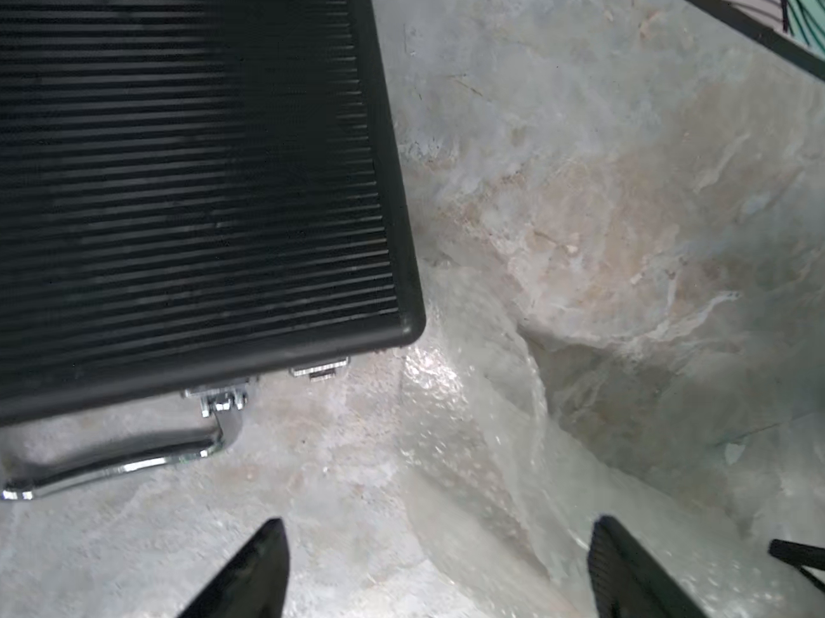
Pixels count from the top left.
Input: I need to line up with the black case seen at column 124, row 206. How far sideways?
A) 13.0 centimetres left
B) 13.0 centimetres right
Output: A)
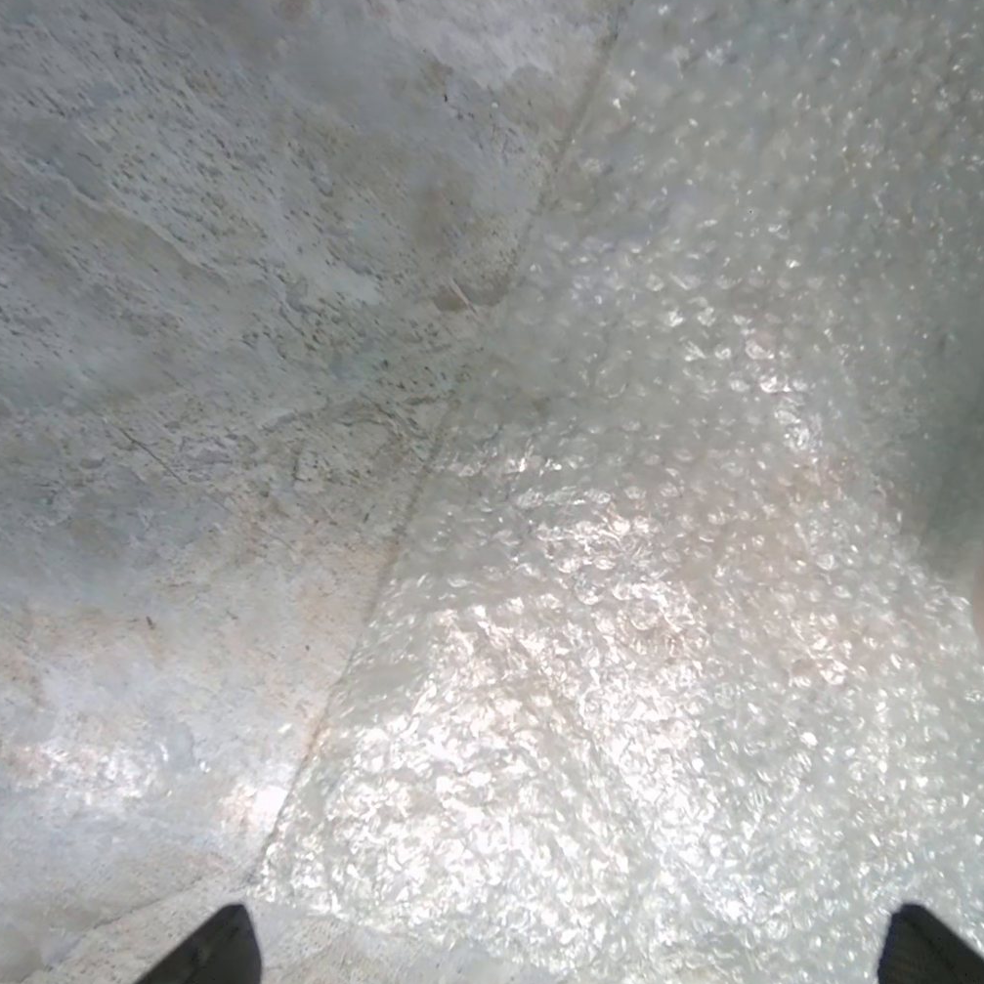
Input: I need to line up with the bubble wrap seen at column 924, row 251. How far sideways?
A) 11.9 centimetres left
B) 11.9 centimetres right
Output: B)
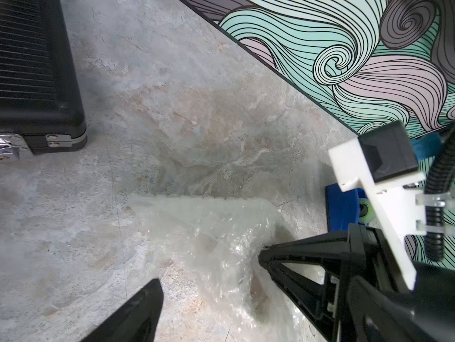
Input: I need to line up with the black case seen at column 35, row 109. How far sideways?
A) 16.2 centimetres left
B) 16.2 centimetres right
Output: A)
